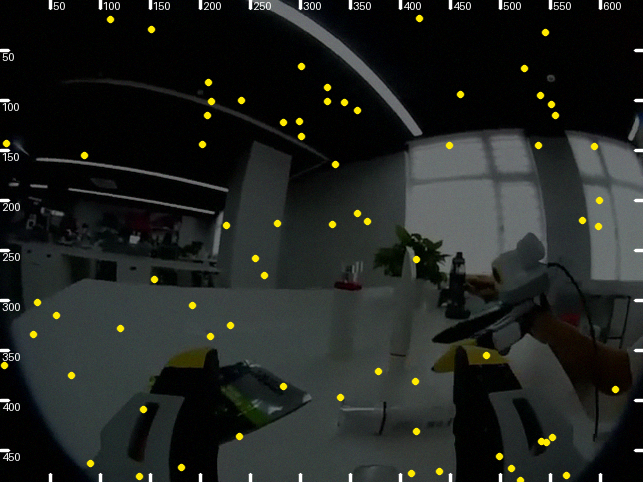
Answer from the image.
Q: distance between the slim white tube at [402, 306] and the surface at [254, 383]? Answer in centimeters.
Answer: They're about 21.8cm apart.
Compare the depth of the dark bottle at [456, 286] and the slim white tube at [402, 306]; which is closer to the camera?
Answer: The slim white tube is nearer.
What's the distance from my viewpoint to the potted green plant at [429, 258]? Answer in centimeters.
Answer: 89.0cm or so.
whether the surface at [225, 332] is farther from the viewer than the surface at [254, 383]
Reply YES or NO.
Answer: YES
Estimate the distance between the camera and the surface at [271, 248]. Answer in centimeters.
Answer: About 284.9cm from the camera.
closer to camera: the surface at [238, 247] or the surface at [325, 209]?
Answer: The surface at [238, 247], it seems.
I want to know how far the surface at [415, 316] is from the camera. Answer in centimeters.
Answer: Roughly 68.2cm.
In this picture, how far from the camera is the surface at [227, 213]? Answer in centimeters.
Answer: Roughly 272.4cm from the viewpoint.
